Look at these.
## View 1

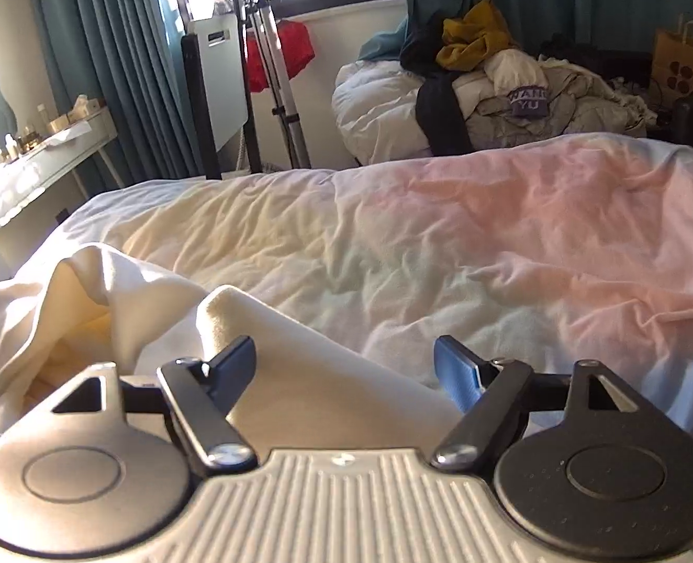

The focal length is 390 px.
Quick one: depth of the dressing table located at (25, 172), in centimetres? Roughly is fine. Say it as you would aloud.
one hundred six centimetres
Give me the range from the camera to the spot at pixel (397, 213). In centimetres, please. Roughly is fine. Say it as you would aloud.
forty-one centimetres
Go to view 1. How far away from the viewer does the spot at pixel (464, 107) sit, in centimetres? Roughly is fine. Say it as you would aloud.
eighty-nine centimetres
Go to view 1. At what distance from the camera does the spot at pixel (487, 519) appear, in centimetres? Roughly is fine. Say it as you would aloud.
four centimetres
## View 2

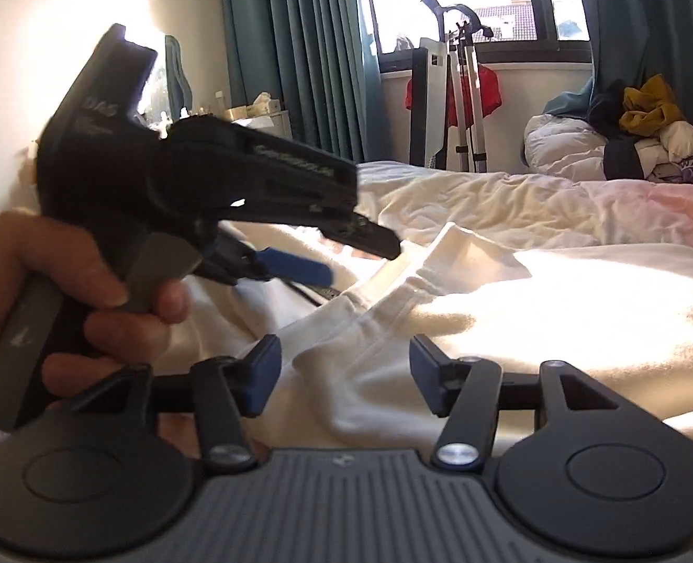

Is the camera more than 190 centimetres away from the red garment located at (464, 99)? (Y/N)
N
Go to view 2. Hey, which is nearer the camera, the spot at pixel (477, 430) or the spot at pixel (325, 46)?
the spot at pixel (477, 430)
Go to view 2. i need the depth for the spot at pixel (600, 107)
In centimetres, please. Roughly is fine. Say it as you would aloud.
ninety-five centimetres
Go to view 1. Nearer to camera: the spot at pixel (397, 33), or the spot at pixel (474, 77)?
the spot at pixel (474, 77)
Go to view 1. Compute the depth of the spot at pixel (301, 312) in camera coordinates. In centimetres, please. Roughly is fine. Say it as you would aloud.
thirty-six centimetres
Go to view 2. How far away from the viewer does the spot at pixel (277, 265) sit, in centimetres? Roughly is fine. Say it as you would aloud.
twenty-five centimetres
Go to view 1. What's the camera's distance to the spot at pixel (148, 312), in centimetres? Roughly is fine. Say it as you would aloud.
twenty-eight centimetres
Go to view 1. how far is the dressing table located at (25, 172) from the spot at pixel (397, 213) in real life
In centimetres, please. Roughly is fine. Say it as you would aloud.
one hundred forty-six centimetres
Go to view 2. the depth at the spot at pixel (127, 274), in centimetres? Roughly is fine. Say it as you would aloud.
thirteen centimetres
